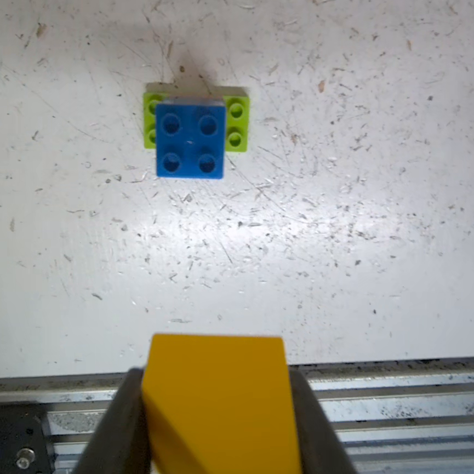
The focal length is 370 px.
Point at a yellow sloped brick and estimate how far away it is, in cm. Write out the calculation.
Position in the image: (223, 433)
Opposite edges: (148, 422), (295, 422)
Size in the image = 295 − 148 = 147 px
True size ≈ 2.9 cm
Depth = focal length × true size / size in the image = 370 × 2.9 / 147 = 7.3 cm
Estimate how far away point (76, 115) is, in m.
0.23
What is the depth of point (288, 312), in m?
0.27
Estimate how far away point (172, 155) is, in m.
0.16
